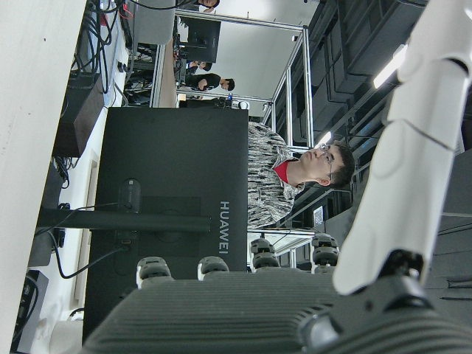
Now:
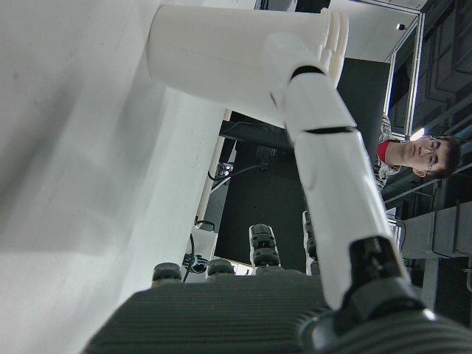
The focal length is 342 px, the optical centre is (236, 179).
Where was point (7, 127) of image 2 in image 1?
out of view
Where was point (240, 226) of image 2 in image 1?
hidden
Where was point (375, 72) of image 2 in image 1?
[233, 121]
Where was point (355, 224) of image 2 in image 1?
moved
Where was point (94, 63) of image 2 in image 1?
out of view
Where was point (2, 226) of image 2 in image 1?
out of view
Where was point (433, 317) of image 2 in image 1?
on the gripper
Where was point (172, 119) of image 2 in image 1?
out of view
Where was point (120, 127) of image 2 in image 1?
out of view
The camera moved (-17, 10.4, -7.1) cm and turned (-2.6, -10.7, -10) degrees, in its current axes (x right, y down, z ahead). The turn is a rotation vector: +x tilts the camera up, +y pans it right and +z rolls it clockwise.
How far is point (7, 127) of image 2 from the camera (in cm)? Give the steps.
In image 1: out of view, so can't triangulate
Depth ~ 11.9 cm
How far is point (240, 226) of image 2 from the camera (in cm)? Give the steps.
In image 1: hidden, so can't triangulate
Depth ~ 76.4 cm
